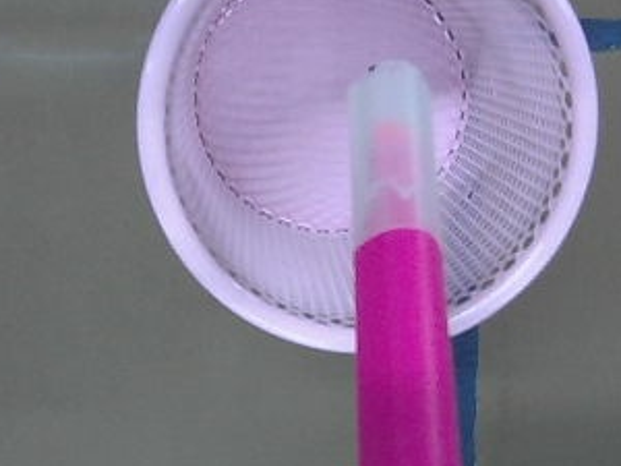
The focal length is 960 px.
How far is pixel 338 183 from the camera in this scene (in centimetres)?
28.0

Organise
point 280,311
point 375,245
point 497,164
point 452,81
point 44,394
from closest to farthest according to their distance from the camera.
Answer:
point 375,245, point 280,311, point 497,164, point 452,81, point 44,394

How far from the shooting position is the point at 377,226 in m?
0.17

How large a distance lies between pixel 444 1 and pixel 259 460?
0.497 ft

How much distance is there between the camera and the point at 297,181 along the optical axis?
0.28 m

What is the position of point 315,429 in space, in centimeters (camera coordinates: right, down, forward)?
(0.2, 6.3, 30.4)

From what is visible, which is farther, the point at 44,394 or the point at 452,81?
the point at 44,394

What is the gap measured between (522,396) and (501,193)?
10.9cm

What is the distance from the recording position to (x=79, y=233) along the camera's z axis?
0.940ft

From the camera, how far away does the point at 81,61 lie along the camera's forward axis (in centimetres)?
27.7

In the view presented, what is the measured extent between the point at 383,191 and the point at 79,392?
15.9cm

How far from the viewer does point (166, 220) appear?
0.18 meters

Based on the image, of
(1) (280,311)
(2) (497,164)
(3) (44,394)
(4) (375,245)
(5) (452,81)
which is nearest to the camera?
(4) (375,245)

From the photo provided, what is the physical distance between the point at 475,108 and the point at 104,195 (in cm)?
11.0

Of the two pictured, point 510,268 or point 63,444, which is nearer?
point 510,268

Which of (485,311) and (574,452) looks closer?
(485,311)

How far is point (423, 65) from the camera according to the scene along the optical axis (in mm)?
273

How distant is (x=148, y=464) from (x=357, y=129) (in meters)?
0.16

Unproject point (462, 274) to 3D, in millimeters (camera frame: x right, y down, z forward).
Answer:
(34, 9, 212)

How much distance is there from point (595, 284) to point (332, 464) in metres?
0.10

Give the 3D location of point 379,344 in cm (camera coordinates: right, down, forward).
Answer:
(1.1, 1.8, 15.7)

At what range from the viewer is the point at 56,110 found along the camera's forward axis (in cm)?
27.9

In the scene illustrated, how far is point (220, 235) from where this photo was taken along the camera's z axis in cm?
21.5
